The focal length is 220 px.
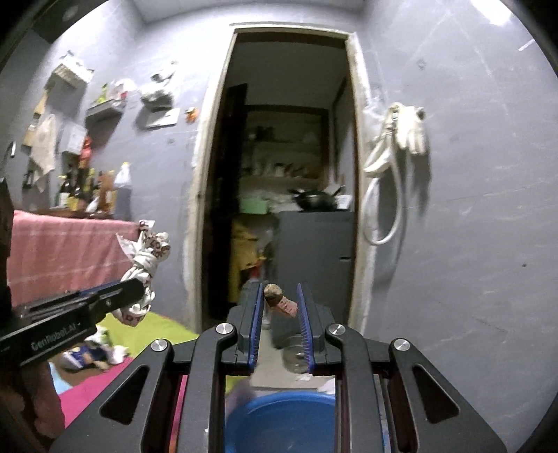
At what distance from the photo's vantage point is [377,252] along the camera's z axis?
0.80 m

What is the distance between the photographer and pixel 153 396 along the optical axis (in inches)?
1.59

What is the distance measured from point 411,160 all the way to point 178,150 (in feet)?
3.10

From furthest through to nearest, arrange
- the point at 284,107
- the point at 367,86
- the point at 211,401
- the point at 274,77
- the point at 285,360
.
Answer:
the point at 284,107
the point at 274,77
the point at 285,360
the point at 367,86
the point at 211,401

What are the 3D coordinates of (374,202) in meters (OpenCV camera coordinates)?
(0.392, -0.119, 0.800)

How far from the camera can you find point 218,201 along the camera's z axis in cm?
158.1

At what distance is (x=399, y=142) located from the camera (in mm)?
557

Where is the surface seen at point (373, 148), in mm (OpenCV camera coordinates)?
(393, -342, 761)

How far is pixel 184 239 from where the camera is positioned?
0.82 m

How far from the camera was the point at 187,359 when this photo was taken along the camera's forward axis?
0.205ft

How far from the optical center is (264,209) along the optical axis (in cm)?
195.4

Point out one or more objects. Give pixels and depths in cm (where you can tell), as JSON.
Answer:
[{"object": "doorway", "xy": [286, 174], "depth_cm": 209.5}, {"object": "blue basin", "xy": [283, 422]}, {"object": "small brown scrap", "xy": [279, 300], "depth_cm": 11.0}]

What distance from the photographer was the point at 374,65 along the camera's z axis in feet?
2.60

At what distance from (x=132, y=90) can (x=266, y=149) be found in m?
1.47

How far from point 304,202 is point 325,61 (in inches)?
46.41

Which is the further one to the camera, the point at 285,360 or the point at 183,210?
the point at 285,360

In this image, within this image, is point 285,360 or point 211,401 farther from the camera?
point 285,360

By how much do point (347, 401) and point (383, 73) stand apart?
1.23 meters
